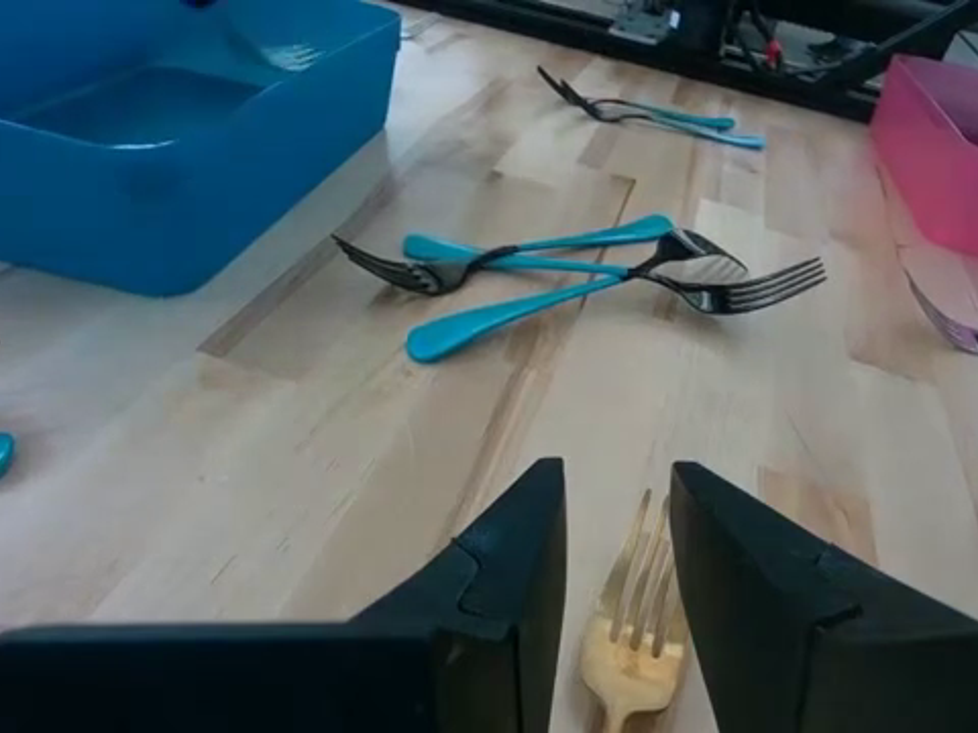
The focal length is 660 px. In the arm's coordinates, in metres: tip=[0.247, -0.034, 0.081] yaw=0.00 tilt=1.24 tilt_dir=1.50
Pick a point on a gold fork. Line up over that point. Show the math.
Gold fork: at (638, 632)
Going straight down, the gripper lands at: (526, 728)
Gap right in the picture ≈ 0.032 m
Gap up in the picture ≈ 0.028 m
Picture right, in the arm's axes = (cos(yaw), sin(yaw)) = (cos(0.00), sin(0.00)) = (1.000, 0.000)
Picture up, in the arm's axes = (-sin(yaw), cos(yaw)) = (0.000, 1.000)
Move = gap right × picture right + gap up × picture up = 0.032 × (1.000, 0.000) + 0.028 × (0.000, 1.000) = (0.032, 0.028) m
Target = tip + move = (0.247, -0.034) + (0.032, 0.028) = (0.279, -0.006) m
Distance to move = √(0.032² + 0.028²) = 0.043 m
Already lined up (within 0.02 m)? 0.043 ≥ 0.02, so no
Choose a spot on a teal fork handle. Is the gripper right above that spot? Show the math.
Teal fork handle: at (453, 332)
Going straight down, the gripper lands at: (526, 728)
Gap right in the picture ≈ -0.039 m
Gap up in the picture ≈ 0.151 m
Picture right, in the arm's axes = (cos(yaw), sin(yaw)) = (cos(0.00), sin(0.00)) = (1.000, 0.000)
Picture up, in the arm's axes = (-sin(yaw), cos(yaw)) = (0.000, 1.000)
Move = gap right × picture right + gap up × picture up = -0.039 × (1.000, 0.000) + 0.151 × (0.000, 1.000) = (-0.039, 0.151) m
Target = tip + move = (0.247, -0.034) + (-0.039, 0.151) = (0.208, 0.117) m
Distance to move = √((-0.039)² + 0.151²) = 0.156 m
Lined up (within 0.02 m)? 0.156 ≥ 0.02, so no
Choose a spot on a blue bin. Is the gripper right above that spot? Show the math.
Blue bin: at (127, 125)
Going straight down, the gripper lands at: (526, 728)
Gap right in the picture ≈ -0.251 m
Gap up in the picture ≈ 0.313 m
Picture right, in the arm's axes = (cos(yaw), sin(yaw)) = (cos(0.00), sin(0.00)) = (1.000, 0.000)
Picture up, in the arm's axes = (-sin(yaw), cos(yaw)) = (0.000, 1.000)
Move = gap right × picture right + gap up × picture up = -0.251 × (1.000, 0.000) + 0.313 × (0.000, 1.000) = (-0.251, 0.313) m
Target = tip + move = (0.247, -0.034) + (-0.251, 0.313) = (-0.004, 0.279) m
Distance to move = √((-0.251)² + 0.313²) = 0.401 m
Lined up (within 0.02 m)? 0.401 ≥ 0.02, so no
